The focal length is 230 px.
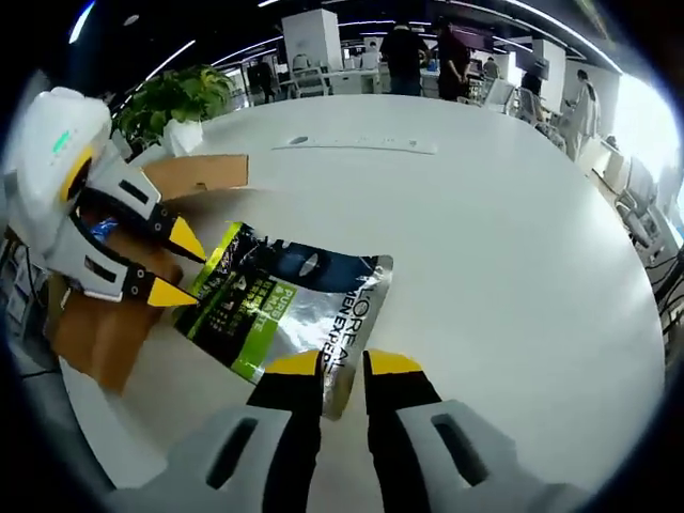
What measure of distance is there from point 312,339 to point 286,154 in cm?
32.0

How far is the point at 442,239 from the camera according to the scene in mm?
186

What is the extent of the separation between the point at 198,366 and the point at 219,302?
5.6cm

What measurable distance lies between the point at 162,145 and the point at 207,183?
1.929 ft

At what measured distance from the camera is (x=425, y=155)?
0.997 ft

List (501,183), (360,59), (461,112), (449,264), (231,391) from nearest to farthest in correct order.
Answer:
1. (231,391)
2. (449,264)
3. (501,183)
4. (461,112)
5. (360,59)

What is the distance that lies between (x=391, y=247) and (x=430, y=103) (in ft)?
2.29

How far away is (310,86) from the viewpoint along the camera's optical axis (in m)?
2.46

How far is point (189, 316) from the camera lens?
6.11 inches

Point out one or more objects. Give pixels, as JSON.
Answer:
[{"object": "box", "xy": [102, 336]}]

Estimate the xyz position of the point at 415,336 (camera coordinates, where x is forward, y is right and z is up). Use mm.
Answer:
(133, 47, -54)

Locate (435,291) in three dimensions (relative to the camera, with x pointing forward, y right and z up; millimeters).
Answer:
(154, 68, -28)

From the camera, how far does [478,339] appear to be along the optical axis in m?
0.12

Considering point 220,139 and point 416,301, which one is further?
point 220,139

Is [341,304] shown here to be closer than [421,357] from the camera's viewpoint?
No

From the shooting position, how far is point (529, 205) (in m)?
0.21

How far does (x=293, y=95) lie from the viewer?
107.36 inches

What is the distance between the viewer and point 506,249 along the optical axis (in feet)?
0.56
